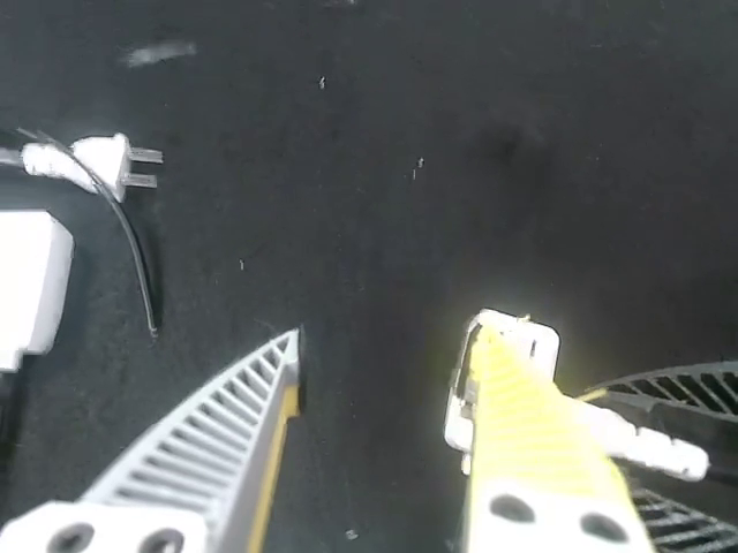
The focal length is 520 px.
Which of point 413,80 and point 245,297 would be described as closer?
point 245,297

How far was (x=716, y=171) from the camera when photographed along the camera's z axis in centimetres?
24.1

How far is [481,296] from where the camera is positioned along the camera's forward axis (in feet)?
0.70

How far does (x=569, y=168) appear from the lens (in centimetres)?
23.7

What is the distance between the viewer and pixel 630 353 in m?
0.21

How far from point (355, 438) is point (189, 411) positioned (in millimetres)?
106

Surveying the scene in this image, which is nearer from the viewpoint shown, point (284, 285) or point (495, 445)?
point (495, 445)

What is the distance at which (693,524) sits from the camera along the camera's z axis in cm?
10.0

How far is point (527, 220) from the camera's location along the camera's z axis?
226 millimetres

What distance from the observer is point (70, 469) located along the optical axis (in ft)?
0.59

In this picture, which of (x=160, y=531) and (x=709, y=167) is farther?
(x=709, y=167)

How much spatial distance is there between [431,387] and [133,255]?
12.8 centimetres

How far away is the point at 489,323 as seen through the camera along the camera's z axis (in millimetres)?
189

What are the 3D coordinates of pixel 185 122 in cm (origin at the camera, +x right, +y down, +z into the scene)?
(-7.6, -6.5, 23.5)

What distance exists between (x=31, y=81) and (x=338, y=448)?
212 mm

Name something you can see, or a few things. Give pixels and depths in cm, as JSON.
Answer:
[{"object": "loose two-prong plug", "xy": [112, 161], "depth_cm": 21.2}]

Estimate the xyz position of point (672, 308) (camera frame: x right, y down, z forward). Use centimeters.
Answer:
(12.9, 1.6, 21.4)

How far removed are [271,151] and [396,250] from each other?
0.234 ft
